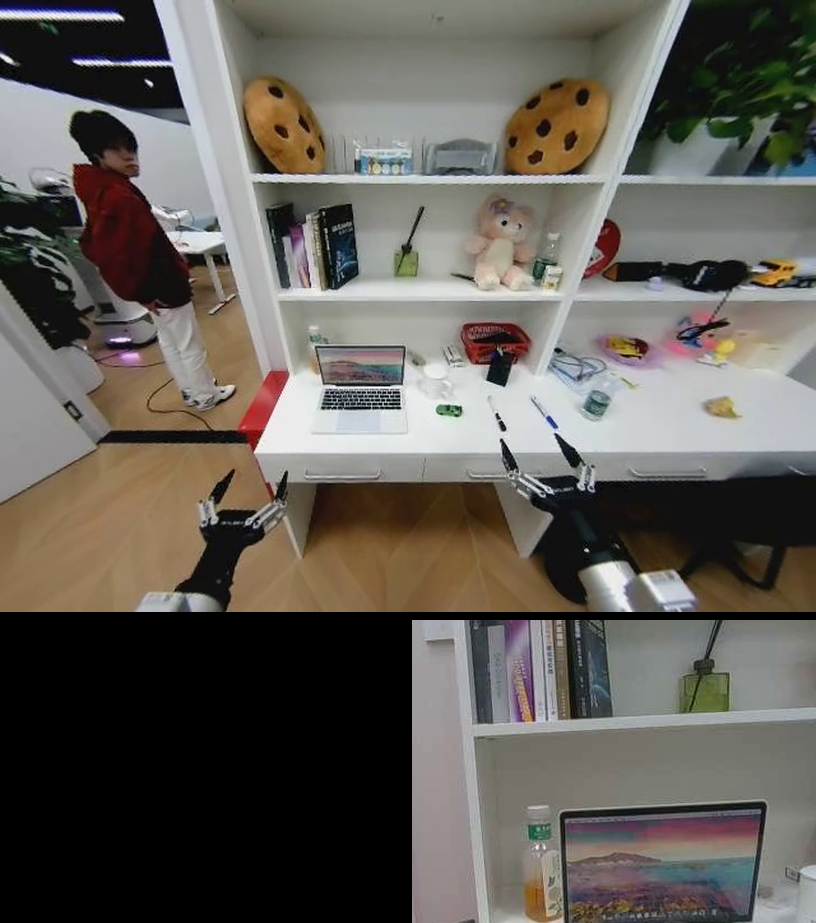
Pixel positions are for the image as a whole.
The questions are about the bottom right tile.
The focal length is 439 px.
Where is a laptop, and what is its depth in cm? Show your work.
Position in the image: (664, 879)
Endpoints: (563, 889), (756, 881)
Size in the image = √((756 - 563)² + (889 - 881)²) = 193 px
Real size ≈ 29.6 cm
Distance = focal length × real size / size in the image = 439 × 29.6 / 193 = 67.3 cm
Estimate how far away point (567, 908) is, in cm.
68.2
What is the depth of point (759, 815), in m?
0.602
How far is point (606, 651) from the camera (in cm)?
90.3
